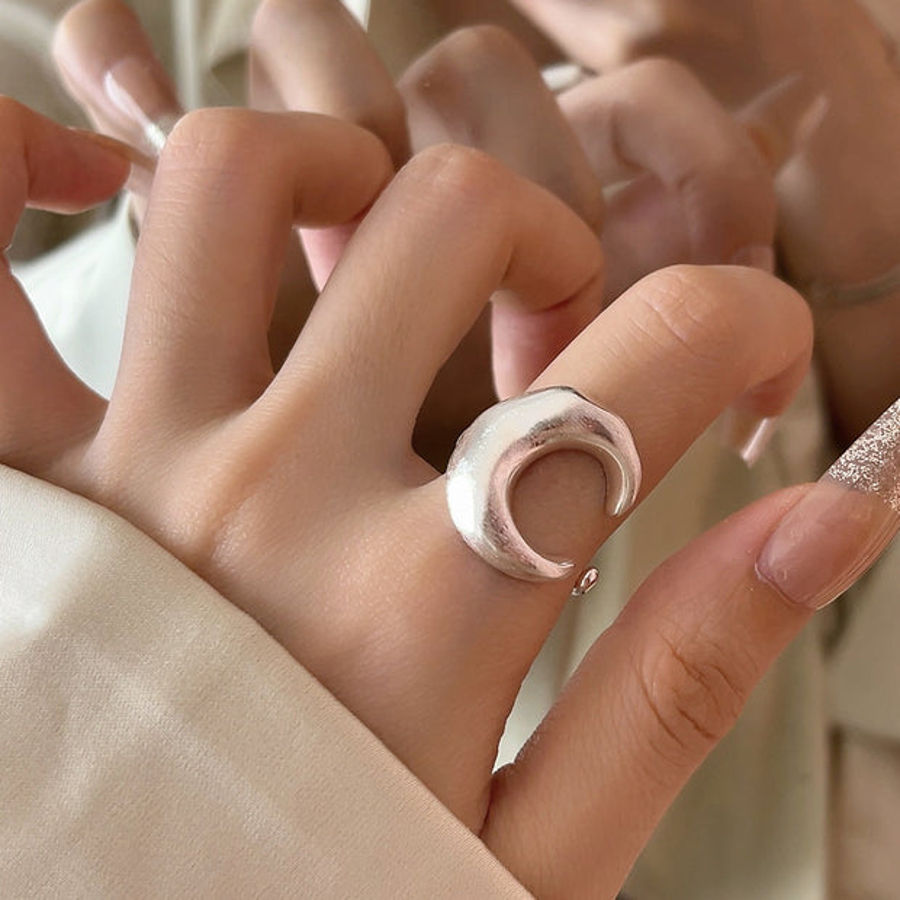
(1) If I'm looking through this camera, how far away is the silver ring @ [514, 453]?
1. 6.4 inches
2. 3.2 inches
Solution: 1
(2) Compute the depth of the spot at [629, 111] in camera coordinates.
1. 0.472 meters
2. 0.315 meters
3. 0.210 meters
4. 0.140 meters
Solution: 3
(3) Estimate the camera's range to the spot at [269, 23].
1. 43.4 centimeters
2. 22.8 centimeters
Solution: 2
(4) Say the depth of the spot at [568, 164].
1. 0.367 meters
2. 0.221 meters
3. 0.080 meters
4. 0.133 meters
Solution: 2
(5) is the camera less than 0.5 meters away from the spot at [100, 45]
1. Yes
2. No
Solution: 1
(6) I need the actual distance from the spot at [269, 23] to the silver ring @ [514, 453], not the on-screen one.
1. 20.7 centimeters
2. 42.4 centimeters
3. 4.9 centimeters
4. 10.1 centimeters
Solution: 4
